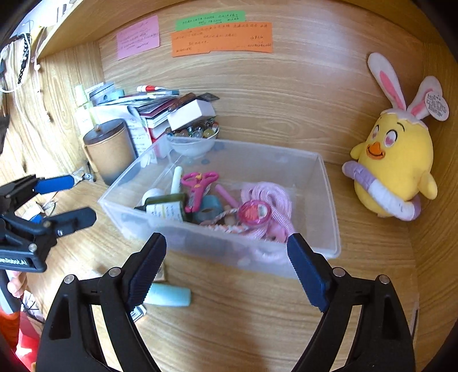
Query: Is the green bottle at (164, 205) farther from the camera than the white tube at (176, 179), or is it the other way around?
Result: The white tube
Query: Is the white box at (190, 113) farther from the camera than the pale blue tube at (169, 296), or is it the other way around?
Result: The white box
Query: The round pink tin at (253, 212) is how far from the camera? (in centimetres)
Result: 18.6 cm
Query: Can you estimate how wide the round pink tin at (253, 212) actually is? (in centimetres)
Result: 3.7 cm
